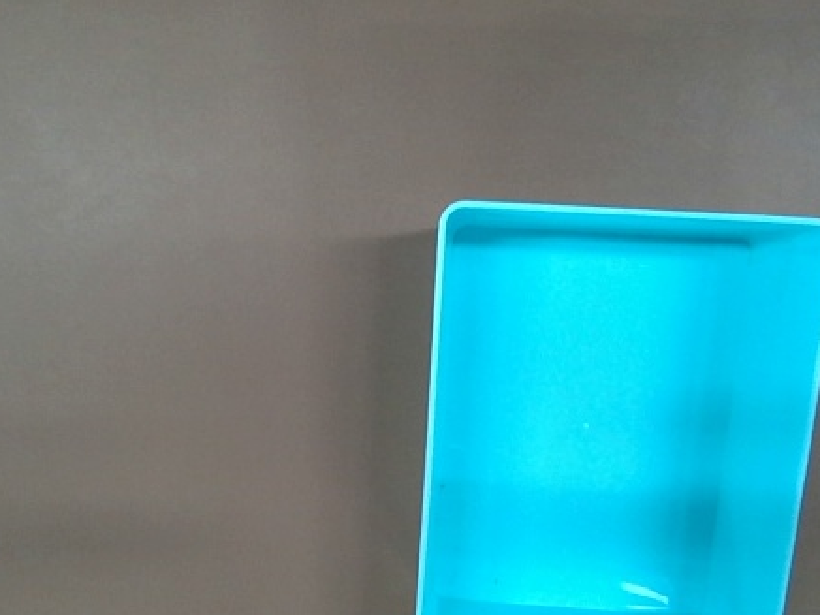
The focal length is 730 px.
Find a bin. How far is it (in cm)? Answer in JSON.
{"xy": [610, 418], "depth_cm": 55.3}
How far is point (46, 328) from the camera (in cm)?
57.1
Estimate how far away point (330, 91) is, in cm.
52.6
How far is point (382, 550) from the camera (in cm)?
58.6
